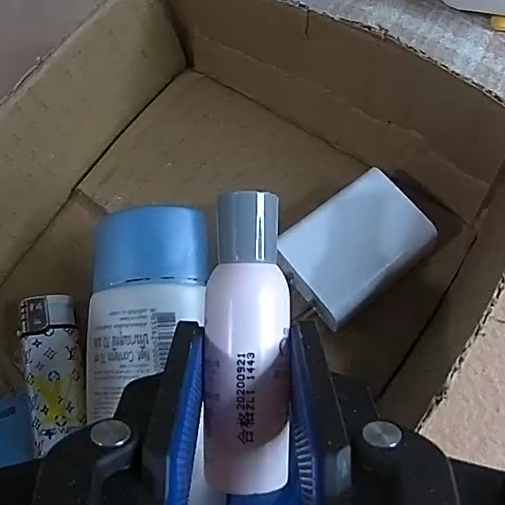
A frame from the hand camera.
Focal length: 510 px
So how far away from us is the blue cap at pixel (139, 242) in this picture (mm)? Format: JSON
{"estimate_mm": 171}

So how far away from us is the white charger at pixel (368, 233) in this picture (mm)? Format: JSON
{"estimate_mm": 163}

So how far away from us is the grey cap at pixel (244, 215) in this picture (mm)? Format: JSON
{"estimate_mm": 117}

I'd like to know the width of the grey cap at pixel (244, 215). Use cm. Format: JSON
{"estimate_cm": 1.4}

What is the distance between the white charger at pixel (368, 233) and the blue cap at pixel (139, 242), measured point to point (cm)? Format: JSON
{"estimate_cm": 7.7}

